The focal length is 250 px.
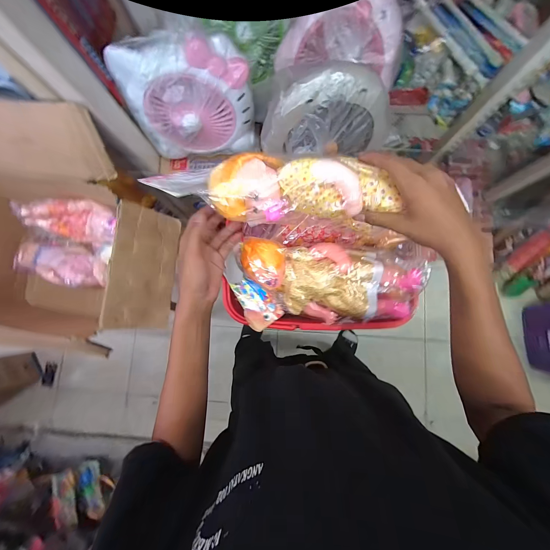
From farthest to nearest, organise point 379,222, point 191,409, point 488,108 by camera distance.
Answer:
point 488,108 → point 191,409 → point 379,222

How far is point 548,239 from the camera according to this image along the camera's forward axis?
3.490 feet

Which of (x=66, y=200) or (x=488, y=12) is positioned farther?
(x=488, y=12)

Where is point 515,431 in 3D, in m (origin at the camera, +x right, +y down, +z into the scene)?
(0.251, 0.164, 0.258)

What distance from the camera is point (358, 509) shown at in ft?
0.887

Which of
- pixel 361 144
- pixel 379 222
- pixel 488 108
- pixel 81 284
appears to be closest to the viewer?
pixel 379 222

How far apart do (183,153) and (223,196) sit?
1.352 ft

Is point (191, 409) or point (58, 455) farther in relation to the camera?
point (58, 455)

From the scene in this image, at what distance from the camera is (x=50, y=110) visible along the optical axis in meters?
0.437

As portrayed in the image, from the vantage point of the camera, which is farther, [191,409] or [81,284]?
[81,284]

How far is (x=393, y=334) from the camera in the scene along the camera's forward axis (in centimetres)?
124.9

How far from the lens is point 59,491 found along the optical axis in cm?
104.3

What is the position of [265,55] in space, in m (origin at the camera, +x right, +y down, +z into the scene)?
(-0.022, -0.510, 0.574)

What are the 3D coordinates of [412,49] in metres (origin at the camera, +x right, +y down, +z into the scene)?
(0.432, -0.709, 0.775)

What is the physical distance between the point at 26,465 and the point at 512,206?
102.02 inches

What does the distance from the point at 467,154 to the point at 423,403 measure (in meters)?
1.287

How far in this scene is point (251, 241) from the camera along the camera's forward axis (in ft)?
1.476

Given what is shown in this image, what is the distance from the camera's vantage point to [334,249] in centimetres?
44.1

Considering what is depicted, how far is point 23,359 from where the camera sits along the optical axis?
3.922 ft

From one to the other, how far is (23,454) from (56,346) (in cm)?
47.6

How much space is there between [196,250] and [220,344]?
1241mm

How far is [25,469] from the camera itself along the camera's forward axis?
1.125 m

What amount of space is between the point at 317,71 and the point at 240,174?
26.8 centimetres
